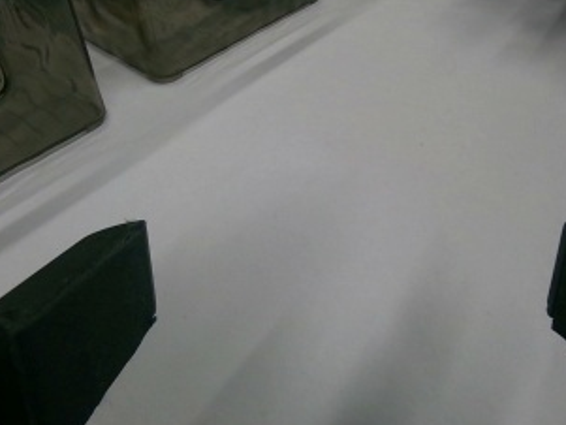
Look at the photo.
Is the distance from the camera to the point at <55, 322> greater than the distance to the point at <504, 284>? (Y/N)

N

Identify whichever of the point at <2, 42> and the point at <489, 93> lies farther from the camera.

the point at <489, 93>

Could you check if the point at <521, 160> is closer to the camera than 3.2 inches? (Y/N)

N

